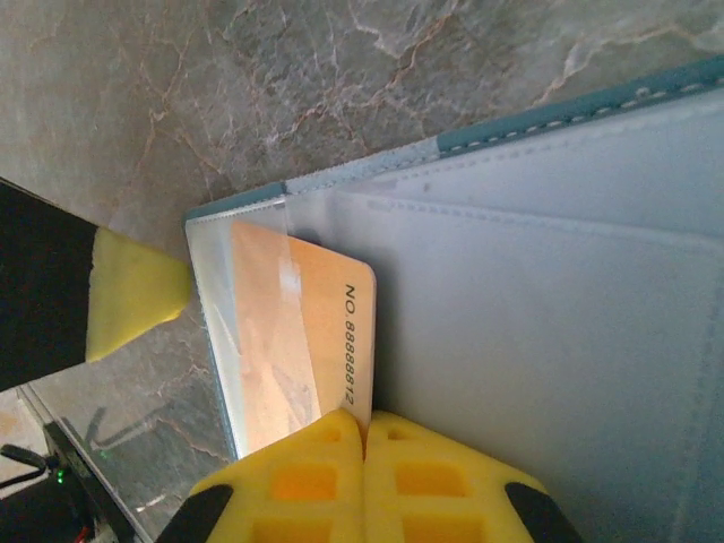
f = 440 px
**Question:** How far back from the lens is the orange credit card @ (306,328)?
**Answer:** 10cm

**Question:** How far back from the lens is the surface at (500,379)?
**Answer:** 8cm

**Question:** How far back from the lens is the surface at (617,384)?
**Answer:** 6cm

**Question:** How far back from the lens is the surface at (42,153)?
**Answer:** 25cm

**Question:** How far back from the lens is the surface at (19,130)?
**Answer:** 28cm

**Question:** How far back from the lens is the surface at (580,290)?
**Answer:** 6cm

